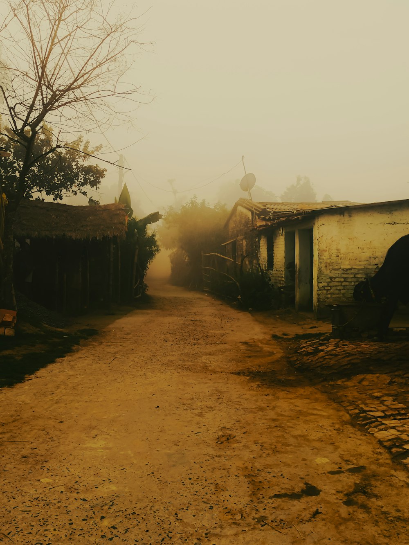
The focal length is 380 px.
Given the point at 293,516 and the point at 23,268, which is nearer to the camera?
the point at 293,516

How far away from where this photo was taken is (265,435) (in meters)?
3.69

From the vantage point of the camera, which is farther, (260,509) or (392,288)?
(392,288)

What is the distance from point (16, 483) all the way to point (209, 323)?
800 cm

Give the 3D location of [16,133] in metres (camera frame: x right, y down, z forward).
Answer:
(-4.12, -3.05, 8.32)

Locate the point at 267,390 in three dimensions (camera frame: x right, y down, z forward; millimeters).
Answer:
(858, 1602, 5141)

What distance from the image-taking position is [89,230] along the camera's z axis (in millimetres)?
11703

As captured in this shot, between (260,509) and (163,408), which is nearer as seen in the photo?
(260,509)

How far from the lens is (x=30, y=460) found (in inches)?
125

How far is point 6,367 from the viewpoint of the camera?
5875 millimetres

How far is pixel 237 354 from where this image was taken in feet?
23.5

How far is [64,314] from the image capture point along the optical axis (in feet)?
38.0

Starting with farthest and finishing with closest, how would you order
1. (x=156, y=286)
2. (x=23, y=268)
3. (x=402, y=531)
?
1. (x=156, y=286)
2. (x=23, y=268)
3. (x=402, y=531)

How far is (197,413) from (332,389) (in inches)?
79.0

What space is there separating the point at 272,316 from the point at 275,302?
1431mm

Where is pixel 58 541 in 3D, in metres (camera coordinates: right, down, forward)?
(-0.85, 1.57, 2.21)

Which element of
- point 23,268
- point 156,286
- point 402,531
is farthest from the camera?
point 156,286

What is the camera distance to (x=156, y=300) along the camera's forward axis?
16328 mm

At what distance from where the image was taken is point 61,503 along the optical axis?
2562mm

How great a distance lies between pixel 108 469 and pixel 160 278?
3026cm

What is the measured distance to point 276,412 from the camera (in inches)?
170

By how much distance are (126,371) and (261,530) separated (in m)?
4.09

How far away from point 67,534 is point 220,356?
489 cm
